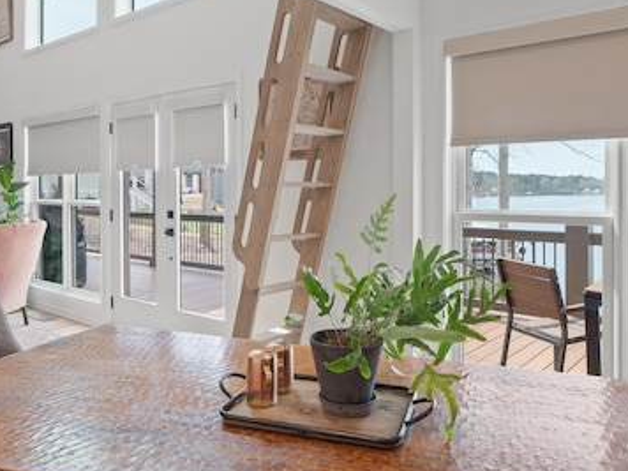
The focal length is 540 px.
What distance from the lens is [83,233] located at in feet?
18.0

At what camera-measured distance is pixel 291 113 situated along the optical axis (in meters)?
2.56

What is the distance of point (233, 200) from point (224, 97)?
75 cm

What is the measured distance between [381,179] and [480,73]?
0.78 meters

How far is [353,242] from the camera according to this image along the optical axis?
3283 mm

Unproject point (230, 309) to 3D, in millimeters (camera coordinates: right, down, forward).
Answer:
(-616, 528, 4013)

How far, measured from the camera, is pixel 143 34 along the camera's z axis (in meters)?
4.37

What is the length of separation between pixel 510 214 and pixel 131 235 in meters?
3.32

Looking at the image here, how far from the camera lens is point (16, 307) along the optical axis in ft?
16.5

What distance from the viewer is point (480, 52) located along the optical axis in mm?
2790

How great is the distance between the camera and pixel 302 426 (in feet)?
3.66

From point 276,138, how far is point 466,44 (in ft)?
3.76

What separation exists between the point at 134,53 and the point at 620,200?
3769mm

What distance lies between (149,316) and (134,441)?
380cm

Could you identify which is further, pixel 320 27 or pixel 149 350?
pixel 320 27

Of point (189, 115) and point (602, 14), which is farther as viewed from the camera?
point (189, 115)

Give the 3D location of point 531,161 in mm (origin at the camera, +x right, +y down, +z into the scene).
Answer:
(1142, -397, 2861)

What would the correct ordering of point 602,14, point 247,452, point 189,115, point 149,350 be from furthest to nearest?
point 189,115 > point 602,14 > point 149,350 > point 247,452

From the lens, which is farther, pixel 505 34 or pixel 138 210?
pixel 138 210

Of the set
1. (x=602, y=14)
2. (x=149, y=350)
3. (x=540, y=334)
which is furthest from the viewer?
(x=540, y=334)

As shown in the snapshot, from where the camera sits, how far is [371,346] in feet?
3.67

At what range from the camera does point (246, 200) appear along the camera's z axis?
8.89 ft

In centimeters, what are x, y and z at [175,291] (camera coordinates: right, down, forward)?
(-114, 45, 447)
